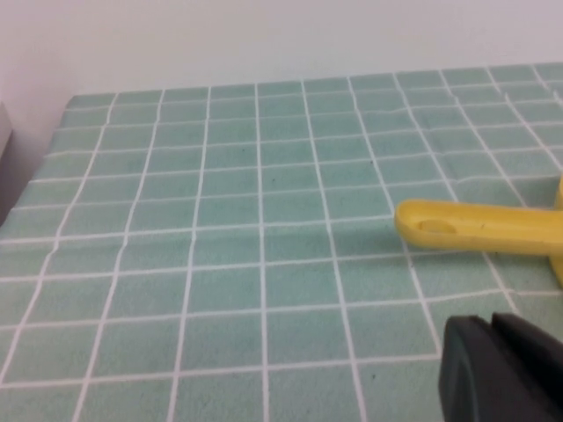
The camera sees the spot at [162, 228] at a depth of 376mm.
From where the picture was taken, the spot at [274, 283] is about 329mm away.
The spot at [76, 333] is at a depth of 303mm.
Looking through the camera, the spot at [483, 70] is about 560mm away.
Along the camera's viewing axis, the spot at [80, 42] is 516mm out.
